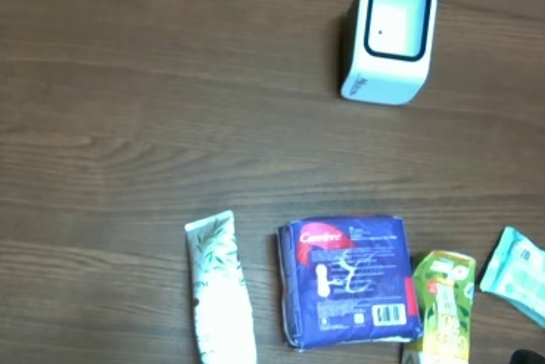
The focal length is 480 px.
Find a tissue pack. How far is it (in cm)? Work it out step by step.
Pixel: (348, 304)
Endpoints: (285, 285), (410, 276)
Apparent size = √((410 - 285)² + (285 - 276)²) = 125 px
Actual size ≈ 12.5 cm
Distance from the camera = focal length · actual size / apparent size = 480 · 12.5 / 125 = 48.0 cm
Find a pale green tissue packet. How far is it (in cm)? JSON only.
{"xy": [528, 277], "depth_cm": 54.4}
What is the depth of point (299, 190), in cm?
54.1
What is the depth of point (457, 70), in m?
0.616
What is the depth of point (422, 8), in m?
0.526
